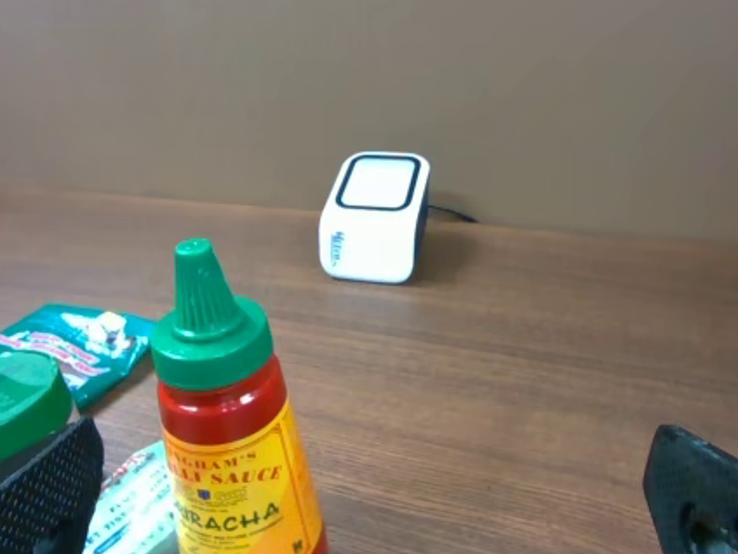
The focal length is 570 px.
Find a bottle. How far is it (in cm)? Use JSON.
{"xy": [246, 495], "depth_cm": 19.7}
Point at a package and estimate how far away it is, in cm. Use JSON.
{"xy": [133, 514], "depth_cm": 26.1}
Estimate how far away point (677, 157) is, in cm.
55.6
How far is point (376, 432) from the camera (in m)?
0.355
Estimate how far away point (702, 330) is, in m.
0.441
